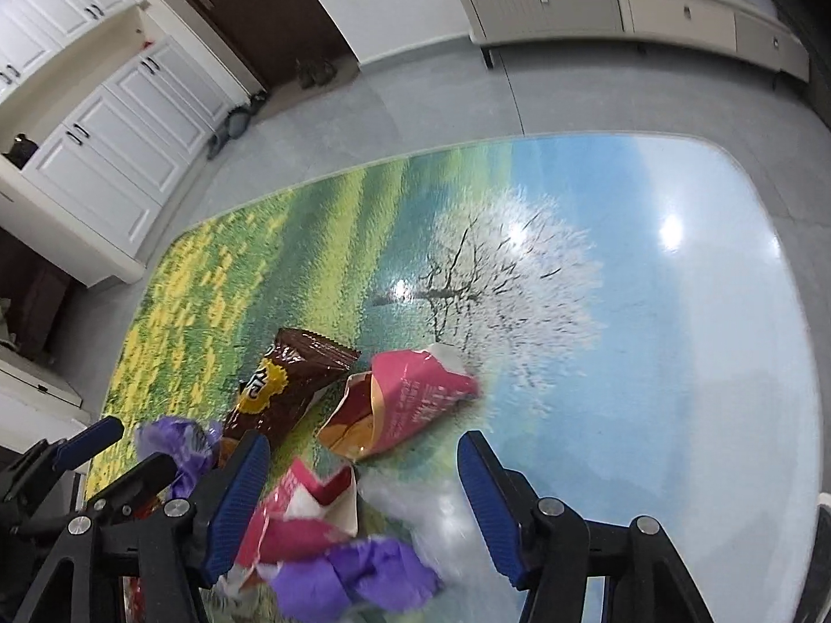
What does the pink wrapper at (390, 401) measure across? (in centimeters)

3.5 centimeters

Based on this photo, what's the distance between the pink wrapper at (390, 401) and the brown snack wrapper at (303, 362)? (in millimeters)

57 millimeters

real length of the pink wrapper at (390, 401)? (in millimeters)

75 millimeters

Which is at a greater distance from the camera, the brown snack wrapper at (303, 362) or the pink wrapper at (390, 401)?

the brown snack wrapper

